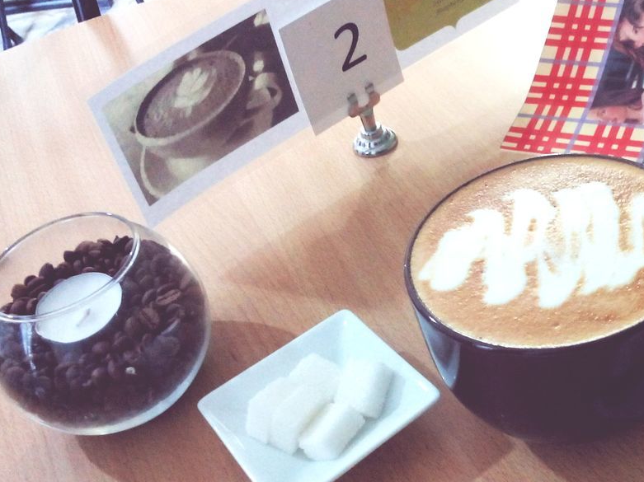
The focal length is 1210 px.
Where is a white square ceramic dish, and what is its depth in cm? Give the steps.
Pixel: (298, 468)
Opposite edges: (233, 456), (402, 358)
Size in the image = √((402 − 233)² + (456 − 358)²) = 195 px
Real size ≈ 7.8 cm
Distance = focal length × real size / size in the image = 1210 × 7.8 / 195 = 48.4 cm
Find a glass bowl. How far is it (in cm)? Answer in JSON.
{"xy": [93, 323], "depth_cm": 47.8}
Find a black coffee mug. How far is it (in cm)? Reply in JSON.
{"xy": [613, 358], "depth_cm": 41.5}
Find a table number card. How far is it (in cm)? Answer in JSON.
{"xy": [341, 53], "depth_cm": 58.3}
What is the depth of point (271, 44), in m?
0.56
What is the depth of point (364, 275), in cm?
56.0
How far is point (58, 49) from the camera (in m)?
0.76
